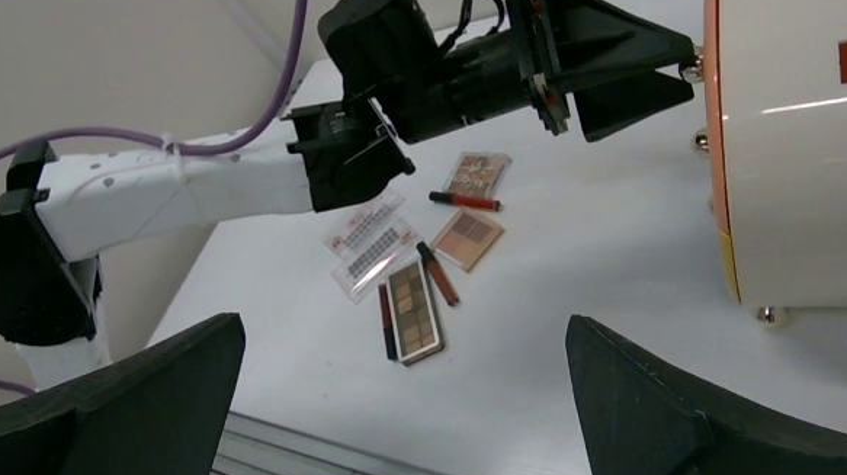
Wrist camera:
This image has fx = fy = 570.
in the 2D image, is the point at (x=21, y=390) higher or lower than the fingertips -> lower
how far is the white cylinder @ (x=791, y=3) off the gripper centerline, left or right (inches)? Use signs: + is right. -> 7.9
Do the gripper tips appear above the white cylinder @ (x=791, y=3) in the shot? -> no
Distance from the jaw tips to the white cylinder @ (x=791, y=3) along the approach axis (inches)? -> 8.5
